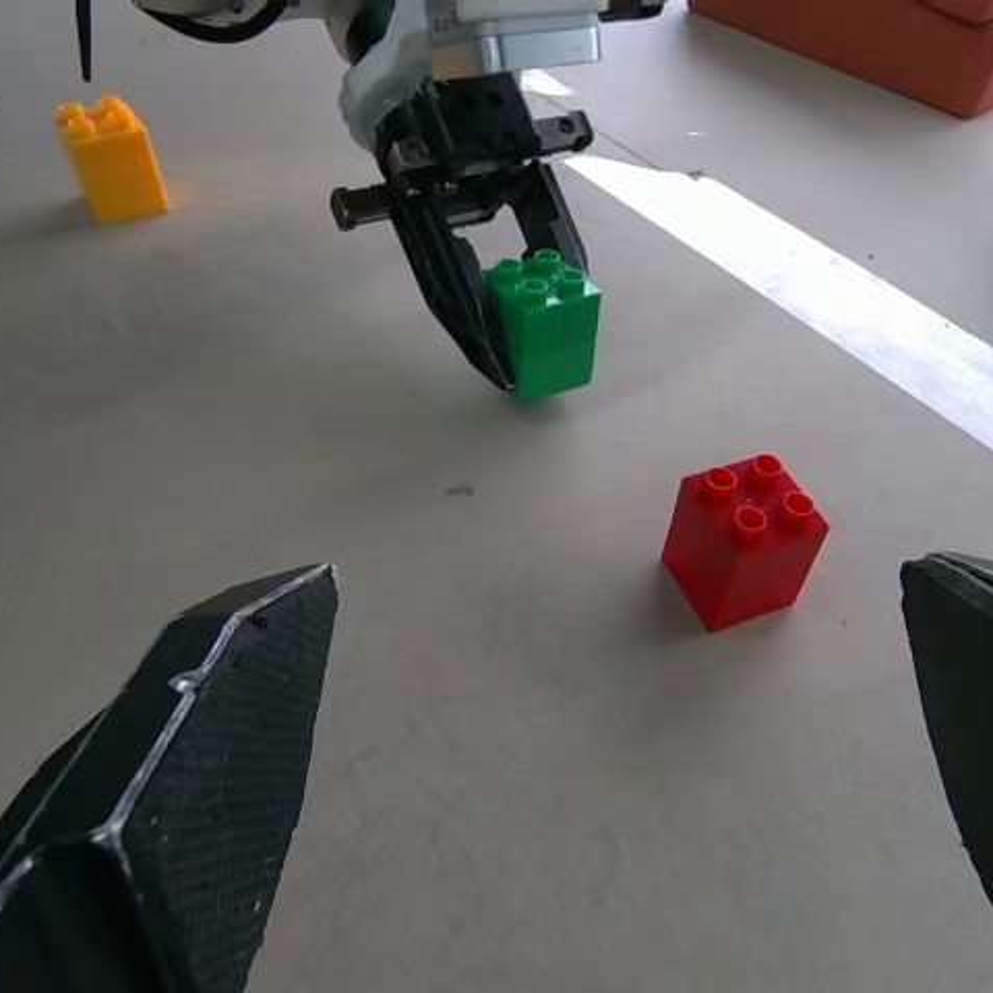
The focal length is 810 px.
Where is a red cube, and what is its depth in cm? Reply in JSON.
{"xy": [745, 536], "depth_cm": 21.2}
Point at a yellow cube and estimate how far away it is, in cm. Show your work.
Location: (106, 139)
Edge pixels: (77, 173), (150, 145)
Apparent span = sqrt((150 - 77)**2 + (173 - 145)**2) = 78 px
Real span ~ 3.3 cm
Distance = focal length * real span / apparent span = 810 * 3.3 / 78 = 34.3 cm
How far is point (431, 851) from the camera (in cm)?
18.9
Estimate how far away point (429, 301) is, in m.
0.277
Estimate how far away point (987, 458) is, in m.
0.294
